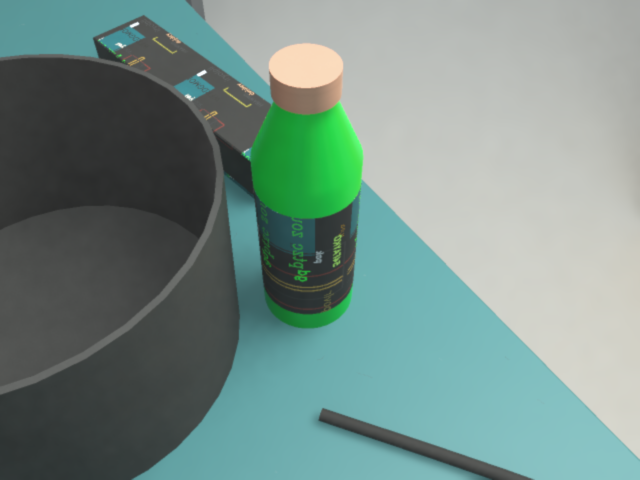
<question>what is distance of pixel <16, 301> to the camera</question>
<answer>about 14.5 in</answer>
<question>I need to know which is nearer the camera, pixel <359, 240> or the bottle located at <307, 189>.</question>
<answer>the bottle located at <307, 189></answer>
<question>I'd like the distance from the camera to pixel <410, 14>.</question>
<answer>about 88.6 in</answer>
